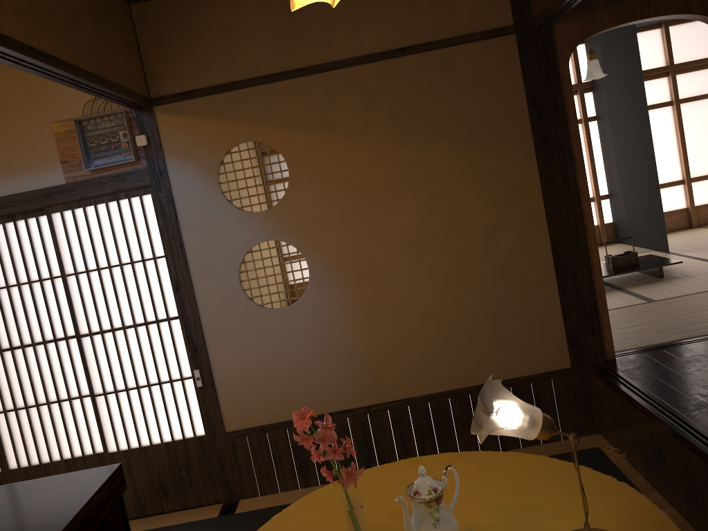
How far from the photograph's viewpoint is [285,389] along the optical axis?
3.73 metres

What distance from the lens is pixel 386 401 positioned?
374 centimetres

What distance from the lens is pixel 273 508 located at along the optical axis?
360 cm

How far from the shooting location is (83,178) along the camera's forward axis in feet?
11.9

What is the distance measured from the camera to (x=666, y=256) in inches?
253

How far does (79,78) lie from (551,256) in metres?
2.68

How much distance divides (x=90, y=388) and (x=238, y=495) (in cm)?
112

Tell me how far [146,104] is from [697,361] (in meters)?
3.42

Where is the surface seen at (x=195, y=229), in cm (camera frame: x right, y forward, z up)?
(-94, 365, 11)

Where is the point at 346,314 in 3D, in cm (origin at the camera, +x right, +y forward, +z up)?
(-5, 369, -40)

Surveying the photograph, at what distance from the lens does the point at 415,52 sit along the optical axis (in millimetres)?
3535

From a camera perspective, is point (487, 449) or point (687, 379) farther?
point (487, 449)

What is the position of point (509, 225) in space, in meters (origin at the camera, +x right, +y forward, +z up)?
(0.92, 3.63, 0.13)

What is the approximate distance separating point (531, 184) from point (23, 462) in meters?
5.18

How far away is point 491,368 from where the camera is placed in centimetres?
371

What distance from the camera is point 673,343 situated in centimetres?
376

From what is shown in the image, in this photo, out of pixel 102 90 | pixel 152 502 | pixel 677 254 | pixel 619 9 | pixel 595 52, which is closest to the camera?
pixel 102 90

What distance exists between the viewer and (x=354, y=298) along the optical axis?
3678mm

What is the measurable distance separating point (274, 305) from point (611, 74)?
468cm

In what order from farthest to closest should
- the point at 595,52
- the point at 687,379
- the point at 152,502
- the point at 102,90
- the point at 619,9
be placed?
the point at 595,52, the point at 152,502, the point at 619,9, the point at 687,379, the point at 102,90

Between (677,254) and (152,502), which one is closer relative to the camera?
(152,502)

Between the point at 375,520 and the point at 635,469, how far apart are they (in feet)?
6.40
